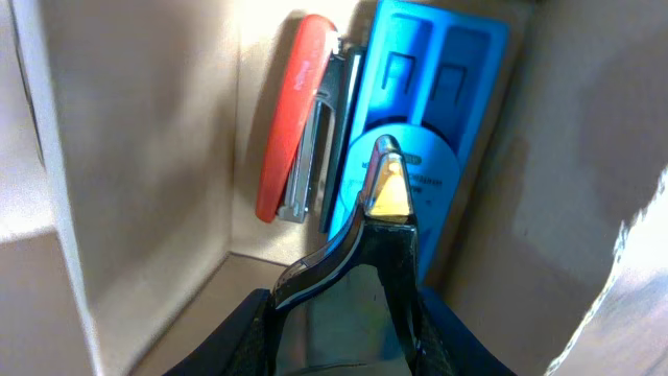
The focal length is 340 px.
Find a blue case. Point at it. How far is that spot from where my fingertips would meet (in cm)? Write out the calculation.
Where the fingertips would meet: pixel (333, 308), depth ≈ 9.5 cm
Blue case: pixel (436, 47), depth ≈ 13.6 cm
Forward = object depth - fingertip depth = 13.6 - 9.5 = 4.1 cm
Right of the fingertips ≈ 4.1 cm
Down from the fingertips ≈ -9.0 cm
Straight-line distance = sqrt(forward^2 + right^2 + down^2) = sqrt(4.1^2 + 4.1^2 + (-9.0)^2) = 10.7 cm
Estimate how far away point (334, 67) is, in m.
0.146
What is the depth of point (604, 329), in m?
0.197
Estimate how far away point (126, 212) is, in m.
0.113
